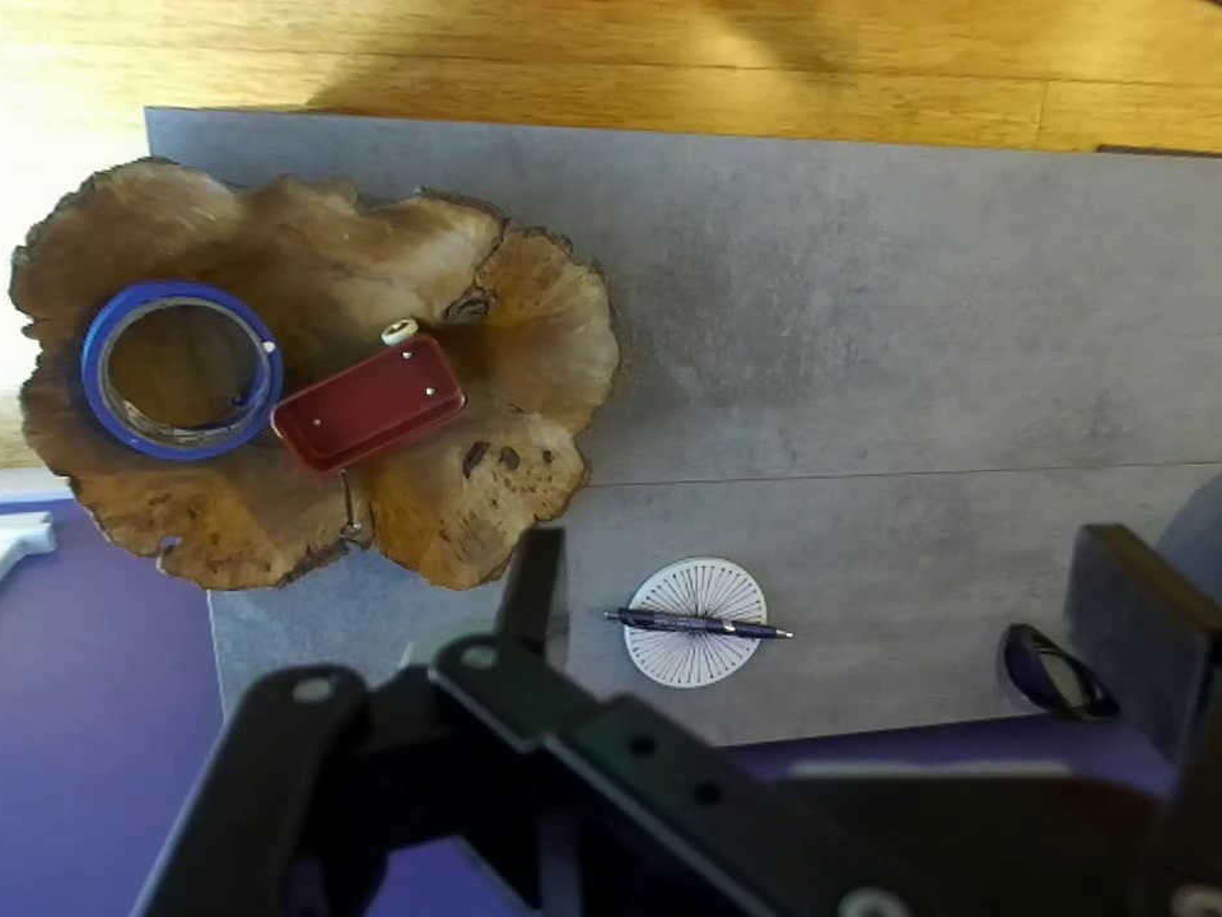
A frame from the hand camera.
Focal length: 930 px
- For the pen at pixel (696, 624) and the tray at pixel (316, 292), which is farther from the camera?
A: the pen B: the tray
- A
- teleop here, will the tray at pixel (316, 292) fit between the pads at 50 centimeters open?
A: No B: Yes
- B
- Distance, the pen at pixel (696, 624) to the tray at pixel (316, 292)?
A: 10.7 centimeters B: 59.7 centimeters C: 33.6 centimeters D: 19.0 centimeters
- C
